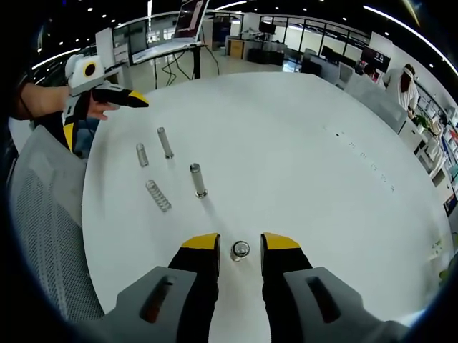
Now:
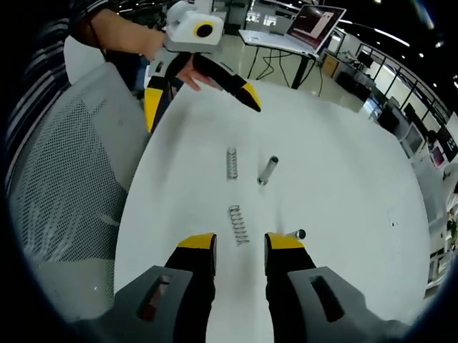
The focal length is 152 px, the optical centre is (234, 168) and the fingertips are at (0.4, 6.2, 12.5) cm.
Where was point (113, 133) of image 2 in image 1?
[61, 185]
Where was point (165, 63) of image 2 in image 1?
[72, 106]
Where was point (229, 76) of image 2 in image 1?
[118, 93]
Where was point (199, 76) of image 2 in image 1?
[103, 107]
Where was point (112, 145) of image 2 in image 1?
[63, 196]
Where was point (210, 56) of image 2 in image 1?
[102, 86]
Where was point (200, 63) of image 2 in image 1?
[95, 95]
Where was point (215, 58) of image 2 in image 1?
[106, 86]
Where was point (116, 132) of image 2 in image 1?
[63, 184]
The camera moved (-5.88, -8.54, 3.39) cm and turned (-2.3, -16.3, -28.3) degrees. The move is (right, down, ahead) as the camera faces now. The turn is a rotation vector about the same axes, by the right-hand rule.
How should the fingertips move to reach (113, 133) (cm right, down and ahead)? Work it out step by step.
Match in image 1: (61, 185)
Lens distortion: too large to triangulate
Estimated depth ≈ 18.0 cm
Right of the camera ≈ -19.4 cm
Down from the camera ≈ -5.7 cm
From the fingertips = (right, down, depth) - fingertips = (-19.4, -5.7, 18.0) - (0.4, 6.2, 12.5) = (-19.8, -11.9, 5.5) cm
Would the fingertips close on that exact spot? no
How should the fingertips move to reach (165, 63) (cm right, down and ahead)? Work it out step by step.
Match in image 1: (72, 106)
Lens distortion: too large to triangulate
Estimated depth ≈ 13.3 cm
Right of the camera ≈ -8.1 cm
Down from the camera ≈ -12.3 cm
From the fingertips = (right, down, depth) - fingertips = (-8.1, -12.3, 13.3) - (0.4, 6.2, 12.5) = (-8.5, -18.5, 0.8) cm
Would the fingertips close on that exact spot? no
